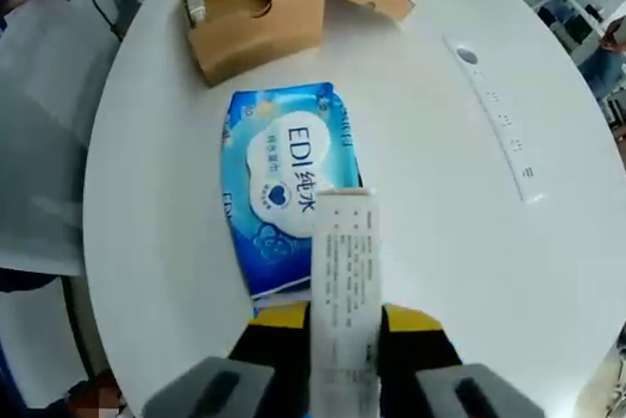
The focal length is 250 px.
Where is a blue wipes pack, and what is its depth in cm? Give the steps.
Pixel: (288, 139)
Edges: (224, 197), (359, 182)
Size in pixels = √((359 − 224)² + (197 − 182)²) = 136 px
Physical size ≈ 11.4 cm
Distance from the camera = focal length × physical size ÷ size in pixels = 250 × 11.4 ÷ 136 = 21.0 cm
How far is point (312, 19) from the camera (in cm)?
24.2
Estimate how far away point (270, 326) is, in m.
0.08
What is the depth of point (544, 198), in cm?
28.3
